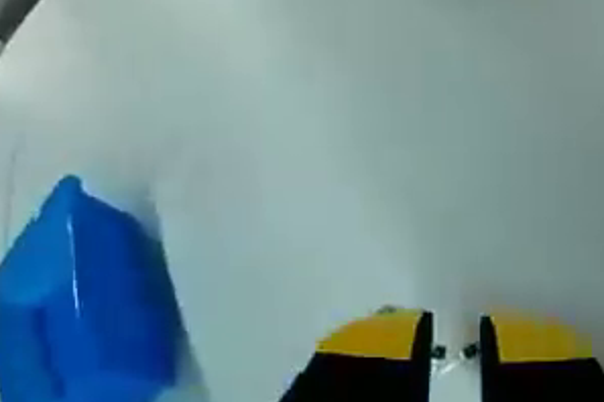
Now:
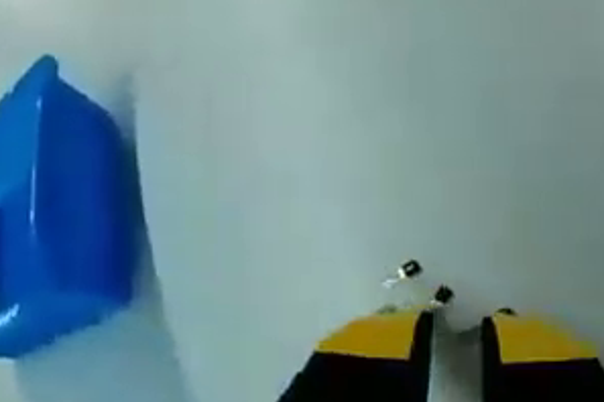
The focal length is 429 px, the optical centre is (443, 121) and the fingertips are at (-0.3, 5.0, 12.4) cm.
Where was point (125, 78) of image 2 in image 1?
[145, 188]
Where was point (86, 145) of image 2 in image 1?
[117, 250]
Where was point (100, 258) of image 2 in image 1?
[142, 345]
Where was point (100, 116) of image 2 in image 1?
[127, 222]
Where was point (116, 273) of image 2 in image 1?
[159, 357]
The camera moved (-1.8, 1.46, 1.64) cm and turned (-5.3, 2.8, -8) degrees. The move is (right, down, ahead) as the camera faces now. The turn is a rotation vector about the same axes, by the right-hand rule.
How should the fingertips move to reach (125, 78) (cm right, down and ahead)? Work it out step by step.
Same point in image 1: (145, 188)
Lens distortion: too large to triangulate
Depth by eye: about 19.2 cm
Right of the camera: about -18.0 cm
Down from the camera: about -2.4 cm
From the fingertips = (right, down, depth) - fingertips = (-18.0, -2.4, 19.2) - (-0.3, 5.0, 12.4) = (-17.7, -7.4, 6.8) cm
Is that point where the fingertips would close? no
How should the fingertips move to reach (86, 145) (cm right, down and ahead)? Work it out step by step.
Same point in image 1: (117, 250)
Lens distortion: too large to triangulate
Depth by eye: about 14.9 cm
Right of the camera: about -16.8 cm
Down from the camera: about 1.1 cm
From the fingertips = (right, down, depth) - fingertips = (-16.8, 1.1, 14.9) - (-0.3, 5.0, 12.4) = (-16.5, -3.9, 2.5) cm
Is that point where the fingertips would close? no
